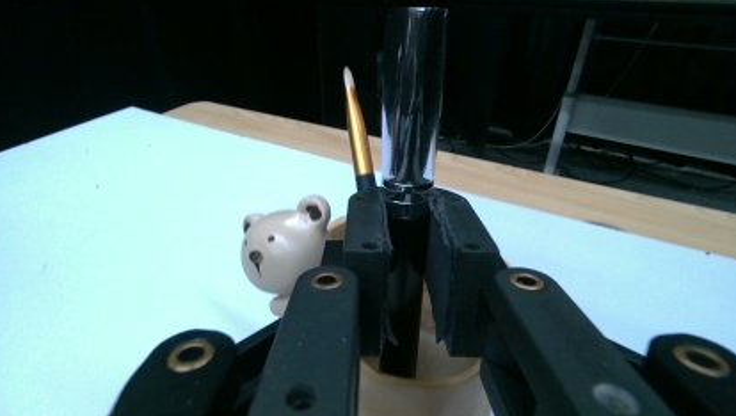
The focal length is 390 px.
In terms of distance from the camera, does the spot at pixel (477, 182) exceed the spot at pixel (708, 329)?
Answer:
Yes.
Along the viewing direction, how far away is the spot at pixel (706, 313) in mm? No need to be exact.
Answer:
200
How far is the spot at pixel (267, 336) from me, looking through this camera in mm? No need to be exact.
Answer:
67
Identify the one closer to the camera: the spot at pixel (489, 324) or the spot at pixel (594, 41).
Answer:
spot at pixel (489, 324)
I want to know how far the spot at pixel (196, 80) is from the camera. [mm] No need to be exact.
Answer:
1326
